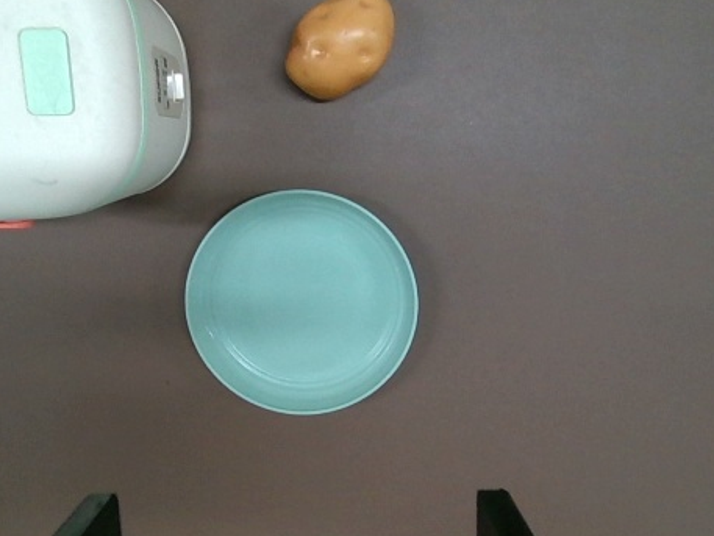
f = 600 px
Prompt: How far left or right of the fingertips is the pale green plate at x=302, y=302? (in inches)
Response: Best guess: 1.1 in left.

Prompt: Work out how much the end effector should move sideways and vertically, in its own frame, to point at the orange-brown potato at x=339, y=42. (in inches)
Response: It's 0.2 in right and 7.3 in up in the gripper's frame.

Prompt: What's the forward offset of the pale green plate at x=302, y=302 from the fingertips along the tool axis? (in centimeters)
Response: Still 37.1 cm.

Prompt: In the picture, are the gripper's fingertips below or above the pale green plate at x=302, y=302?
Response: The gripper's fingertips appear below the pale green plate at x=302, y=302 in the picture.

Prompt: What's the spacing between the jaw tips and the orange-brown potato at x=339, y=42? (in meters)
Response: The gap is 0.357 m.

